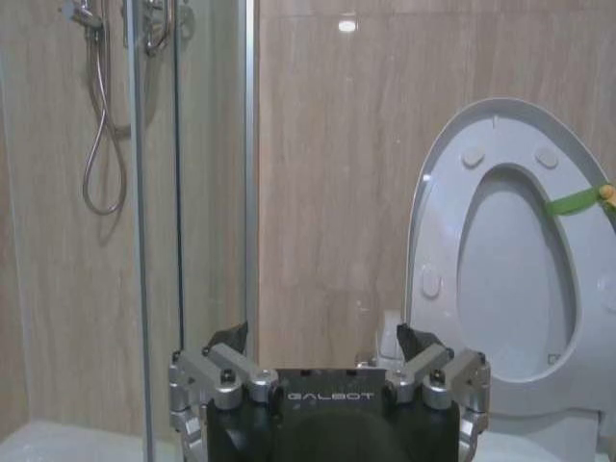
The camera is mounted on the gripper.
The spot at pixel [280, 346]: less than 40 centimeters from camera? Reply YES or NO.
NO.
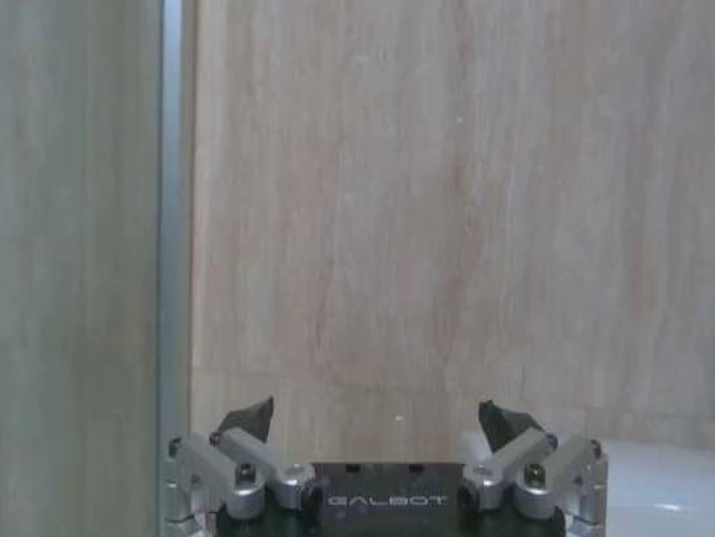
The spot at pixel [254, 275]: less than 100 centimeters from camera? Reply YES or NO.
YES.
